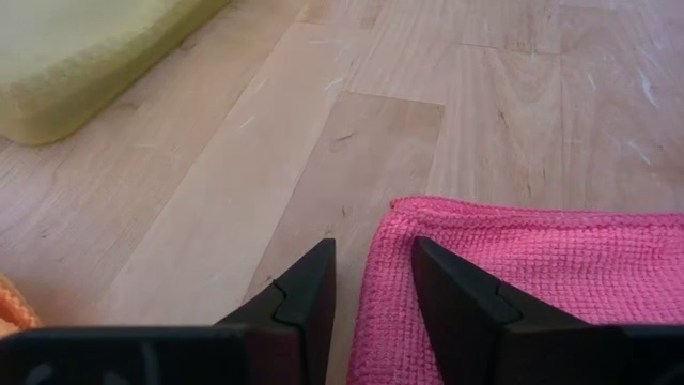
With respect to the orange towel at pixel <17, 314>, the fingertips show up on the right side of the frame.
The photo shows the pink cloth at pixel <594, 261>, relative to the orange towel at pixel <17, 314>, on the right.
